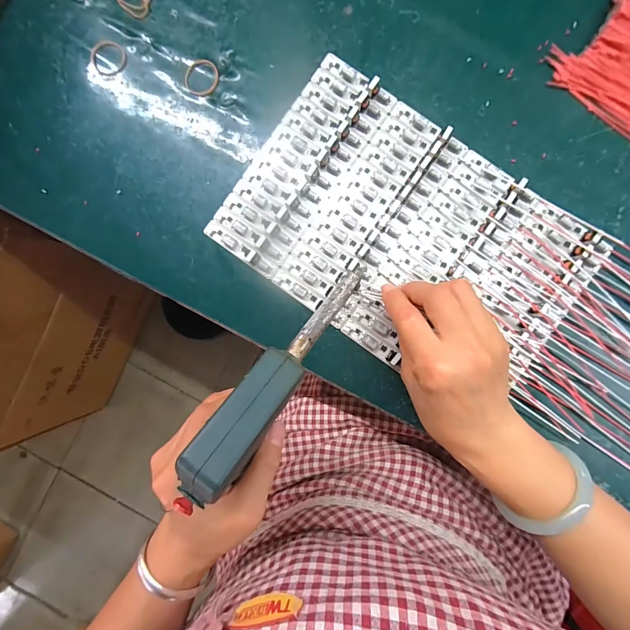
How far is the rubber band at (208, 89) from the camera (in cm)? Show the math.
Edge pixels: (201, 58), (201, 97)
True size ≈ 3.5 cm
Size in the image = 97 − 58 = 39 px
Focal length ≈ 330 px
Depth = focal length × true size ÷ size in the image = 330 × 3.5 ÷ 39 = 29.6 cm
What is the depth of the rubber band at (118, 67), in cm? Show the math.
Edge pixels: (89, 59), (127, 59)
True size ≈ 3.4 cm
Size in the image = 127 − 89 = 38 px
Depth = focal length × true size ÷ size in the image = 330 × 3.4 ÷ 38 = 29.5 cm
